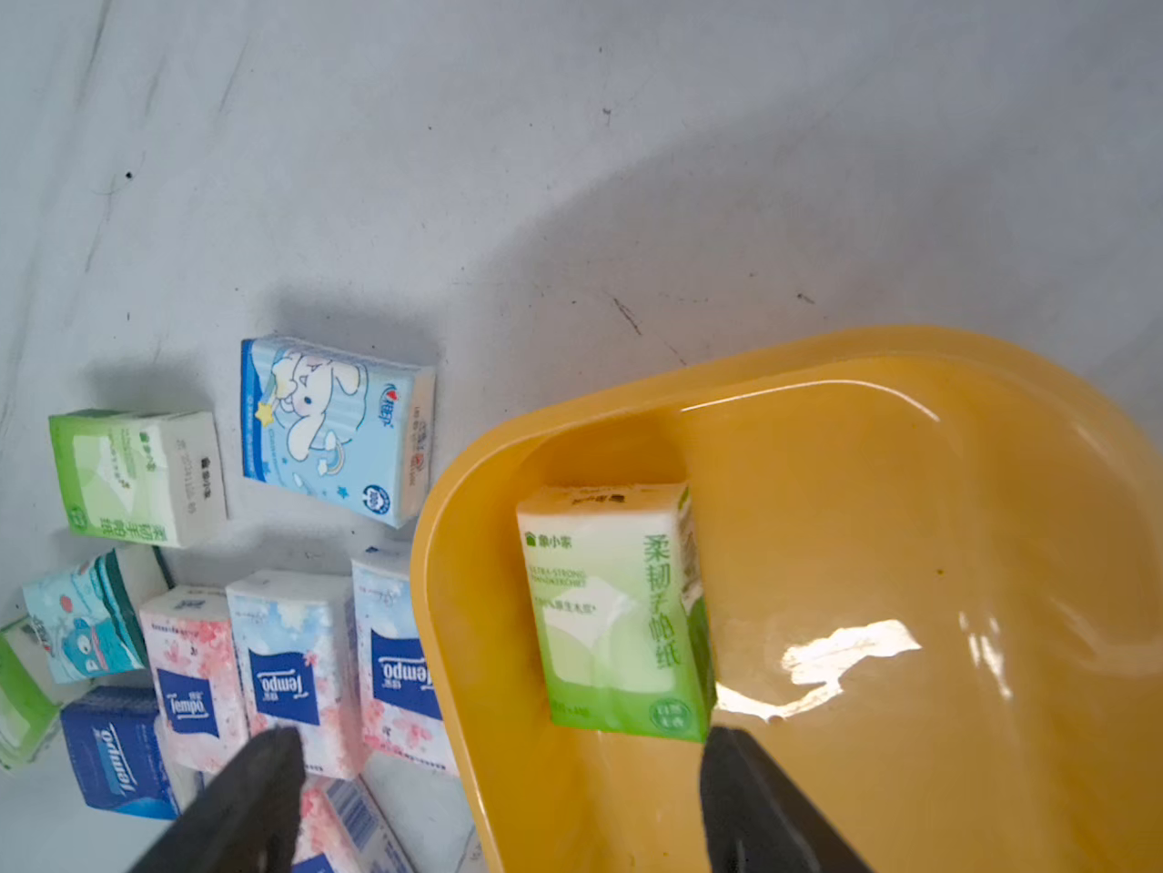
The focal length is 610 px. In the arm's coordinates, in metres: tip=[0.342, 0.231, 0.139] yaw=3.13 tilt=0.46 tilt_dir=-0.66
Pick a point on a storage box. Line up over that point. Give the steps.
Storage box: pixel (975, 531)
Going straight down, the gripper lands at: (622, 544)
Gap right in the picture ≈ 0.092 m
Gap up in the picture ≈ 0.006 m
Picture right, in the arm's axes = (cos(yaw), sin(yaw)) = (cos(3.13), sin(3.13)) = (-1.000, 0.012)
Picture up, in the arm's axes = (-sin(yaw), cos(yaw)) = (-0.012, -1.000)
Move = gap right × picture right + gap up × picture up = 0.092 × (-1.000, 0.012) + 0.006 × (-0.012, -1.000) = (-0.092, -0.005) m
Goal = tip + move = (0.342, 0.231) + (-0.092, -0.005) = (0.250, 0.226) m
Length of the move = √((-0.092)² + (-0.005)²) = 0.092 m
Lined up before the move (within 0.02 m)? 0.092 ≥ 0.02, so no
